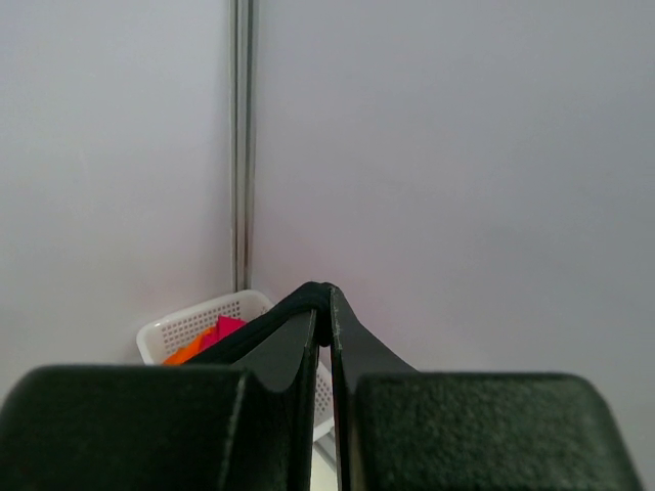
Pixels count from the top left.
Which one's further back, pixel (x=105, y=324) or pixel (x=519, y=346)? Pixel (x=105, y=324).
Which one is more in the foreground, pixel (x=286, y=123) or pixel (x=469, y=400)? Pixel (x=469, y=400).
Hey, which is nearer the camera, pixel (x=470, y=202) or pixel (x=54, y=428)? Pixel (x=54, y=428).
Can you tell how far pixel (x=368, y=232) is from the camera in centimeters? 56.1 cm.
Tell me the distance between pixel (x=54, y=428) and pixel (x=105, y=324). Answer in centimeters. 77.1 cm.
